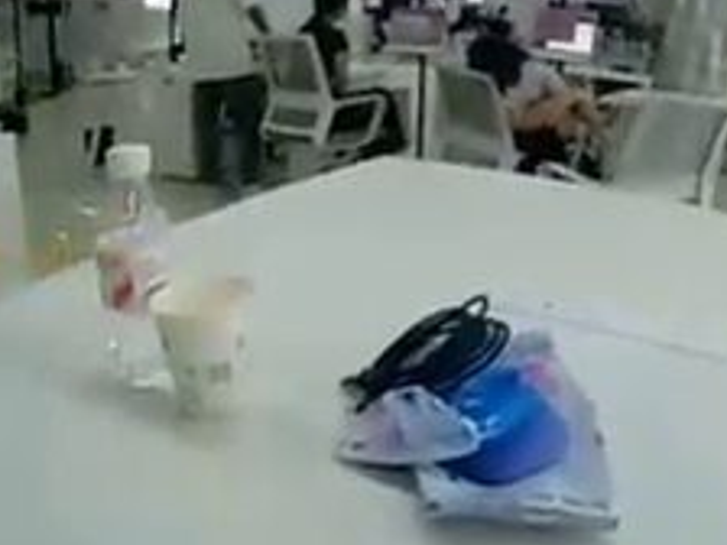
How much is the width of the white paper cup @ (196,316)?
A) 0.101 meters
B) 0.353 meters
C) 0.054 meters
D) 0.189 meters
C
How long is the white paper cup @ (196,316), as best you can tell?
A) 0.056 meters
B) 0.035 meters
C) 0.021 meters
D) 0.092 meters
D
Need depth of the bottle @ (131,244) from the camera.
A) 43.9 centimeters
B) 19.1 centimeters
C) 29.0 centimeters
A
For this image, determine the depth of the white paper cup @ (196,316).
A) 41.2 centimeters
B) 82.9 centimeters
A
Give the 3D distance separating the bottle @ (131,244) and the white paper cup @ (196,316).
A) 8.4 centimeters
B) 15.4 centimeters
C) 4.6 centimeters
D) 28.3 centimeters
A
